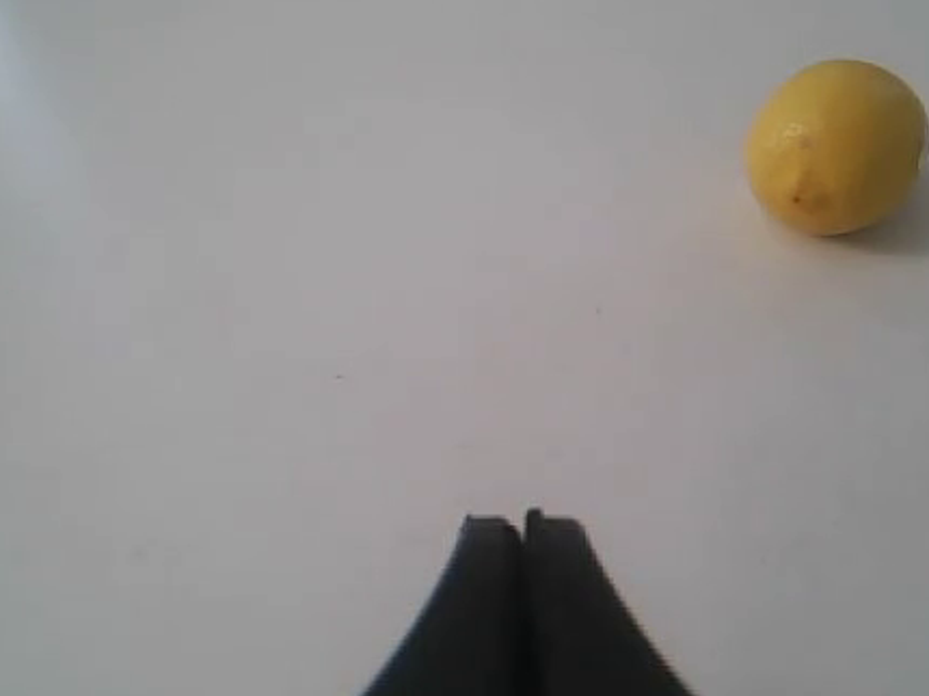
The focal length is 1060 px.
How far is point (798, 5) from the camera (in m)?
0.503
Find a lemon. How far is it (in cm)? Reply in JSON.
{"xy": [837, 145], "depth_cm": 33.6}
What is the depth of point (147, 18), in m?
0.522
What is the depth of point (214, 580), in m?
0.270
